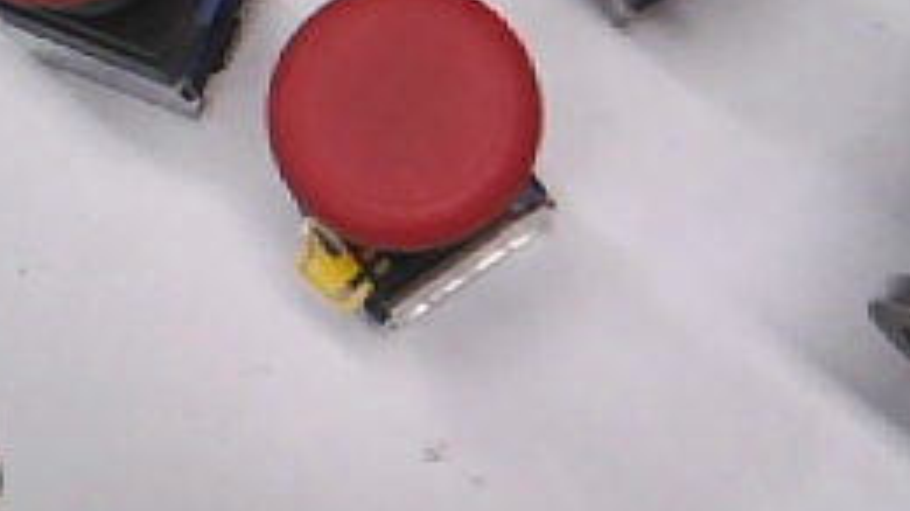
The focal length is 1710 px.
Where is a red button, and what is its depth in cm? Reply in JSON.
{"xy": [404, 96], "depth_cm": 23.7}
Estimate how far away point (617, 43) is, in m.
0.318
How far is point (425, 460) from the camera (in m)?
0.296
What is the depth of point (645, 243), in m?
0.308
